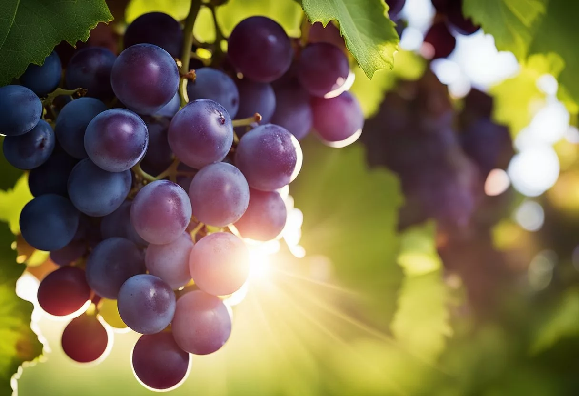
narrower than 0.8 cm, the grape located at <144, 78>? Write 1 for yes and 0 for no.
0
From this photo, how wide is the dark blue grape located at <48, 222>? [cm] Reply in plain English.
The physical width of the dark blue grape located at <48, 222> comes out to 1.7 cm.
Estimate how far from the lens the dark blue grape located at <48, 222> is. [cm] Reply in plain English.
The range from the camera to the dark blue grape located at <48, 222> is 23.1 cm.
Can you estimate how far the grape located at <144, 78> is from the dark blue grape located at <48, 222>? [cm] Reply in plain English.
The vector from the dark blue grape located at <48, 222> to the grape located at <144, 78> has a length of 5.0 cm.
